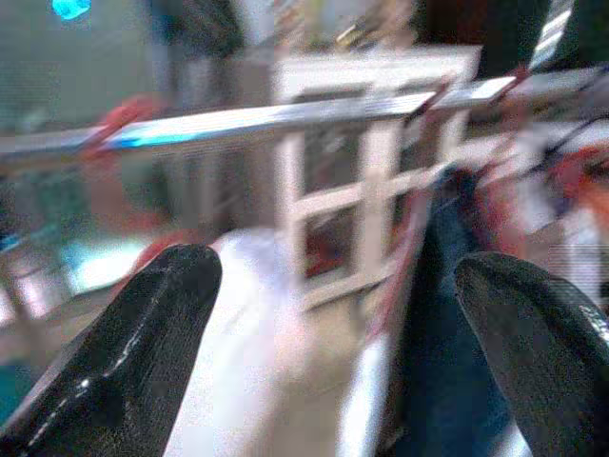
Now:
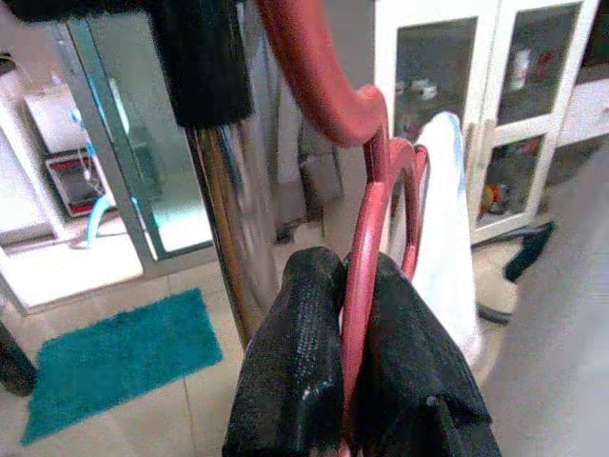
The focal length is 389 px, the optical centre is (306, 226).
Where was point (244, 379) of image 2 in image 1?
on the gripper
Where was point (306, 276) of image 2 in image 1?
on the gripper
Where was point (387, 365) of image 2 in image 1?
on the gripper
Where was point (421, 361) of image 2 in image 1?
on the gripper
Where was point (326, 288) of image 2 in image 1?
on the gripper
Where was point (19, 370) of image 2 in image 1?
out of view
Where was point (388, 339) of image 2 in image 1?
on the gripper
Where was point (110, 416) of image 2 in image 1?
out of view
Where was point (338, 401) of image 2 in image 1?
on the gripper
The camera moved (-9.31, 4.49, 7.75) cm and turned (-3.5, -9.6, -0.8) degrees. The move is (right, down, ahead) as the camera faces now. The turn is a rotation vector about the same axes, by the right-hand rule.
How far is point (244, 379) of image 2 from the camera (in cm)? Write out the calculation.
Same point in image 1: it moves with the camera, so can't triangulate
Depth ≈ 6.2 cm
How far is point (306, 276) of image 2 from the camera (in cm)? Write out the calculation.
Same point in image 1: it moves with the camera, so can't triangulate
Depth ≈ 7.4 cm
